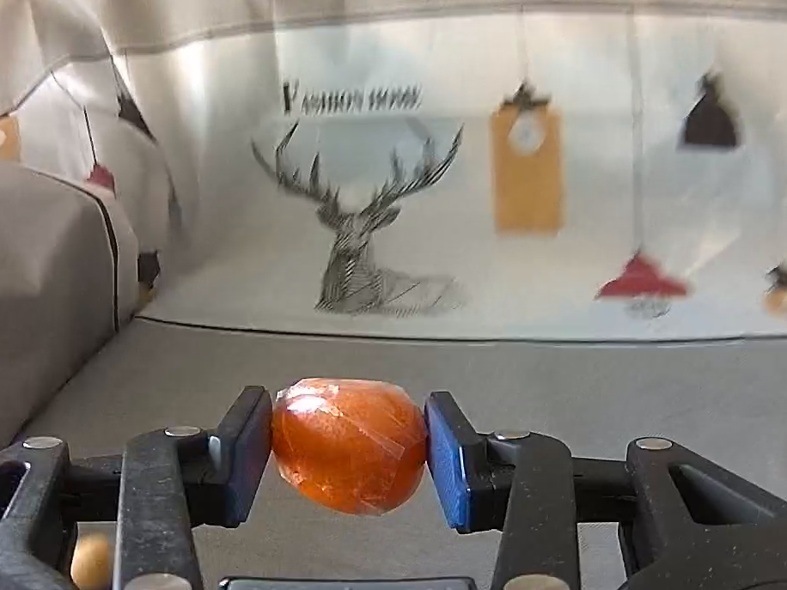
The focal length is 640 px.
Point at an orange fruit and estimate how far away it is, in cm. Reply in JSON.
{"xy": [347, 438], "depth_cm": 12.4}
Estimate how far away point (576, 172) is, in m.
0.524
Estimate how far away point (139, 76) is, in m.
0.583
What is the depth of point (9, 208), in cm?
43.2
